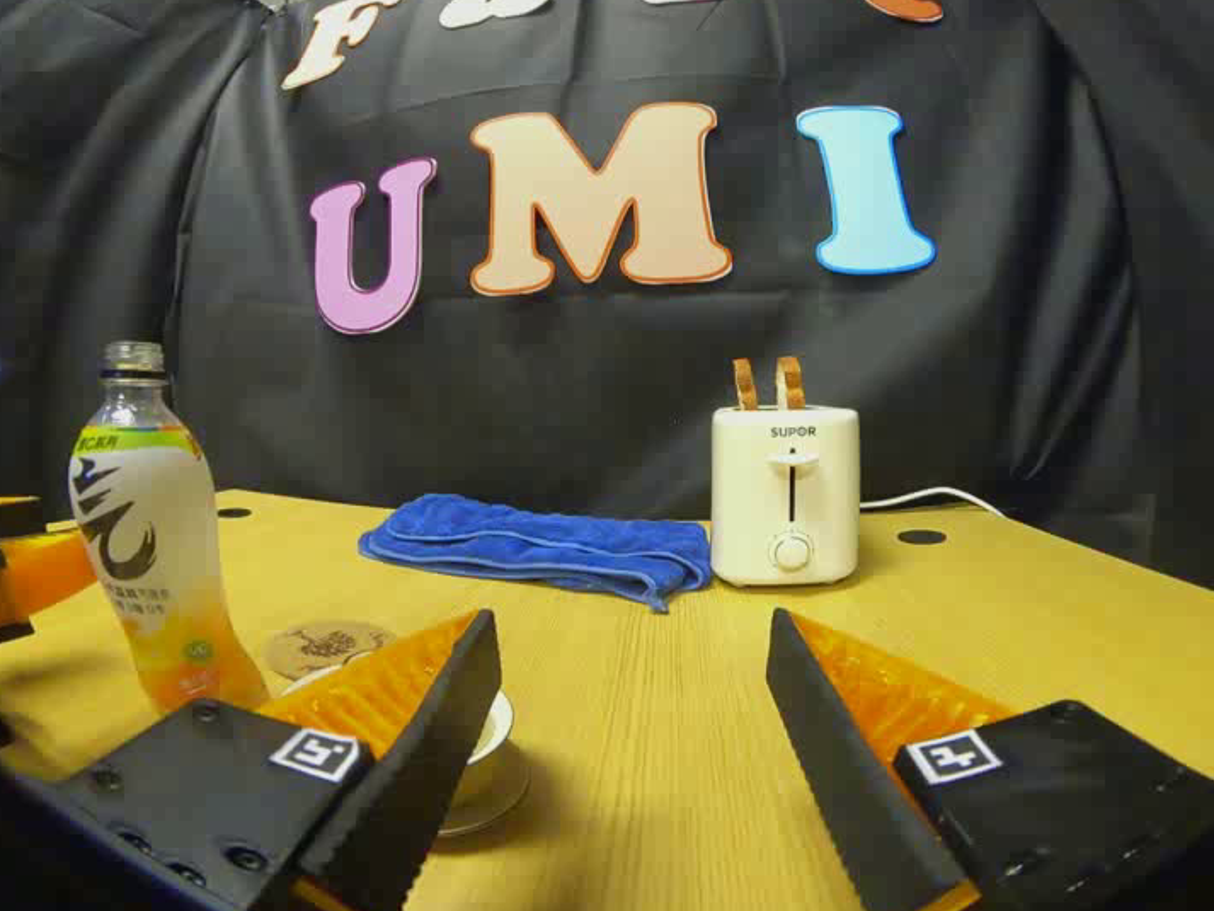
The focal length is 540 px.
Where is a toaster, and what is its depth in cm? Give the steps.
Location: (787, 496)
Opposite edges: (710, 495), (858, 495)
Size in pixels = 858 - 710 = 148 px
Real size: about 12.0 cm
Depth = focal length * real size / size in pixels = 540 * 12.0 / 148 = 43.8 cm
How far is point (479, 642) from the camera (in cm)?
12.7
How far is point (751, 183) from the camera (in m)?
0.74
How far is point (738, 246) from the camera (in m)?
0.73
